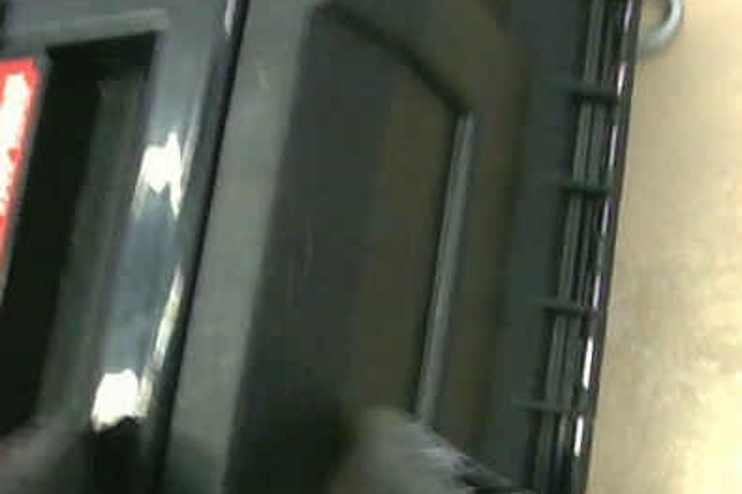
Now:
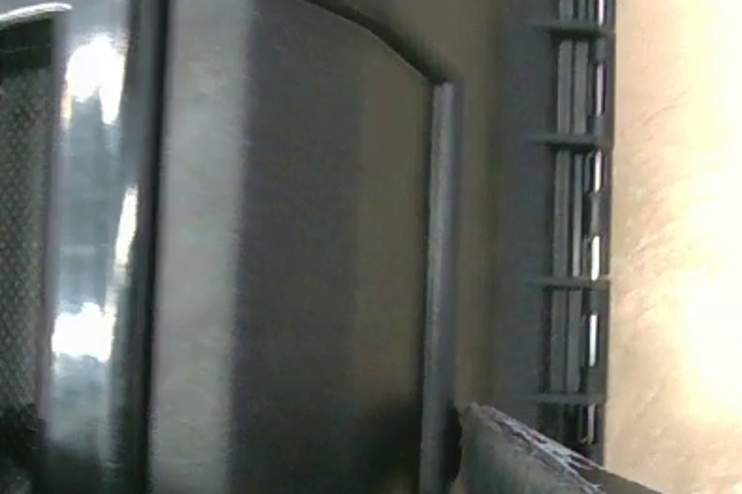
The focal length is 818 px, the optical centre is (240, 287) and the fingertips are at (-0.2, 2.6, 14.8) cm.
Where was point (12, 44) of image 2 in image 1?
[119, 53]
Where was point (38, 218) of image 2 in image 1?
[118, 193]
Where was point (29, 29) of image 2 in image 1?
[134, 41]
